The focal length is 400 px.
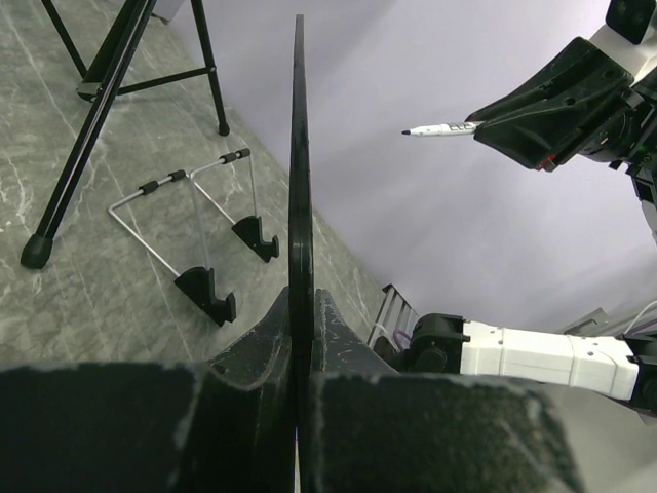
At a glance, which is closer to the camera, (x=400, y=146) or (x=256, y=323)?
(x=256, y=323)

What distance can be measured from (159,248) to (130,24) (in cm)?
21.7

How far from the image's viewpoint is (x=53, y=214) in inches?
12.72

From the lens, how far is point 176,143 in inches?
22.76

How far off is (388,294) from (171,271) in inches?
19.75

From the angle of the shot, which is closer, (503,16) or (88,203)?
(88,203)

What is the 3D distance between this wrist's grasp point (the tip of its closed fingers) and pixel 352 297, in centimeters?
56.8

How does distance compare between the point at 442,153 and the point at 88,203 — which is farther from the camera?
the point at 442,153

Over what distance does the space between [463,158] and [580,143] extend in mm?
394

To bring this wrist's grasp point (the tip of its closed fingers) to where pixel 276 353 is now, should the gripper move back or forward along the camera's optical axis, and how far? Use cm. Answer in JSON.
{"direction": "back", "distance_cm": 6.3}

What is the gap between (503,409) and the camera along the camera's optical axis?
33mm

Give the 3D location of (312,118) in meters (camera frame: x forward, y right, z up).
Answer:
(0.792, -0.029, 0.257)

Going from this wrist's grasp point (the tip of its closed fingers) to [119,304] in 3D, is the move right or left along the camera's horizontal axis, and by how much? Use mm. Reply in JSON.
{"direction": "left", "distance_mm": 184}

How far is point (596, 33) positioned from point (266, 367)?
1.360 feet

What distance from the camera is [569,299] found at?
0.78 metres

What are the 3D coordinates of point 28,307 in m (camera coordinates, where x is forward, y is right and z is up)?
(0.306, -0.230, -0.045)

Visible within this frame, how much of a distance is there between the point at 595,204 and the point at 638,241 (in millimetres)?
102

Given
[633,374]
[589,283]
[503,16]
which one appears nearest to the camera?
[633,374]

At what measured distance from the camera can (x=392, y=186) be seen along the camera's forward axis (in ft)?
2.60

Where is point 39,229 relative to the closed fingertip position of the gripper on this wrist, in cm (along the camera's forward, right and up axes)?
(17.0, -22.5, 3.3)

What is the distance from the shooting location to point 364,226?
0.83 m

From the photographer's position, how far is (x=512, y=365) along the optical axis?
1.646 ft

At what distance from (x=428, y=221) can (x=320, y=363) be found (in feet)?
2.45

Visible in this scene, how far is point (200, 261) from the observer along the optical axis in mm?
476

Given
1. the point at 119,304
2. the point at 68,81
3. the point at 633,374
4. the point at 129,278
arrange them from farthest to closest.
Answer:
the point at 68,81 → the point at 633,374 → the point at 129,278 → the point at 119,304

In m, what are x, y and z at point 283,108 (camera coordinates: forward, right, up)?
(0.800, -0.086, 0.281)

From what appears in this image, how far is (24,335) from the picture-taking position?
0.29 metres
